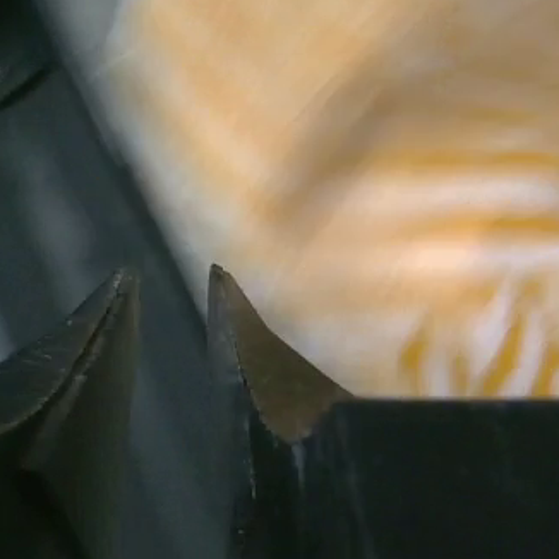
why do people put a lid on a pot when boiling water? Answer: it keeps the heat in so the water boils faster.
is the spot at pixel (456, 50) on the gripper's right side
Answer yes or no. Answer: Yes
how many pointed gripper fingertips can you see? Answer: two
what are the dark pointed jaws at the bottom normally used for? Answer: gripping and picking things up
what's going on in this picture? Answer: a close-up, blurry view of dark gripper jaws in front of something yellow-orange and white, with a dark grey area on the left.
